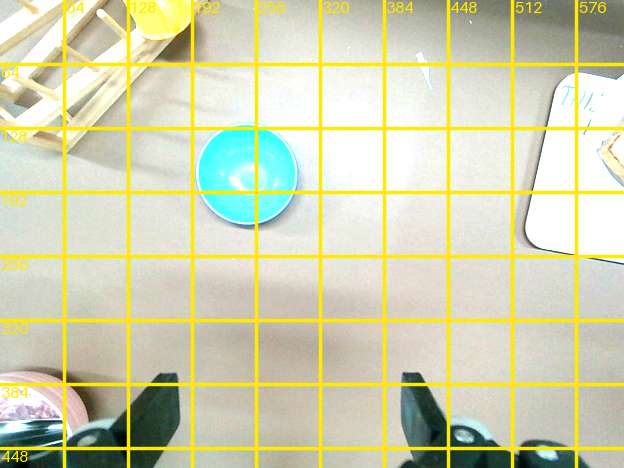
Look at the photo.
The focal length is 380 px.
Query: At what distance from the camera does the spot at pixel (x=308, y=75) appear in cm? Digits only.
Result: 55.1
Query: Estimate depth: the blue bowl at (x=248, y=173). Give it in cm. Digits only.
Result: 54.7
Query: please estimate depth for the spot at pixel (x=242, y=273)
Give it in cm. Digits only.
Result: 56.9
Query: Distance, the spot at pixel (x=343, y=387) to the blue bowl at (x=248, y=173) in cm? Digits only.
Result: 35.9
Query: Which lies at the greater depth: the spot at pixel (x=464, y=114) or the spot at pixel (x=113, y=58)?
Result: spot at pixel (x=464, y=114)
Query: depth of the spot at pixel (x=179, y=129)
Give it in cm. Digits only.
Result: 55.0
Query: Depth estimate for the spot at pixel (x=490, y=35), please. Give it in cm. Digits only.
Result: 55.7
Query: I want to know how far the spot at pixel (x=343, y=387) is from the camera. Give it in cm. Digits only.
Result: 58.8
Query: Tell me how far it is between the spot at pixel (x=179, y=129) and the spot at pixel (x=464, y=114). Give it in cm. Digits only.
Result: 42.3
